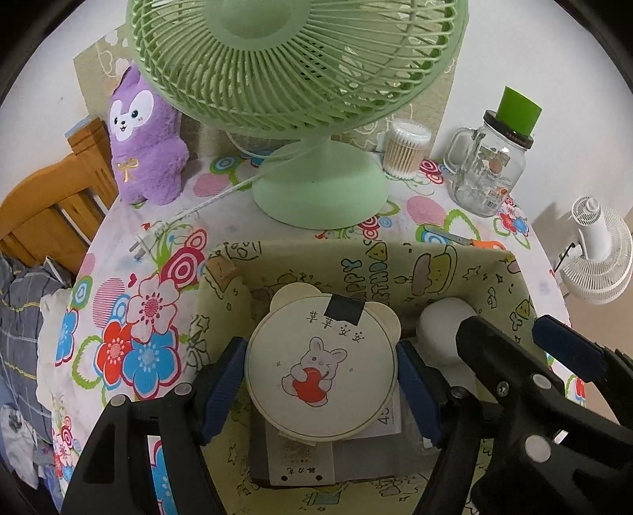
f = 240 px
Could you check which is nearer to the camera, the spot at (155,266) or the spot at (427,180)? -> spot at (155,266)
Depth-wise, which is further back, the spot at (341,165) or the spot at (217,278)? -> spot at (341,165)
Is the spot at (296,178) located more distant from the camera compared to the spot at (213,378)? -> yes
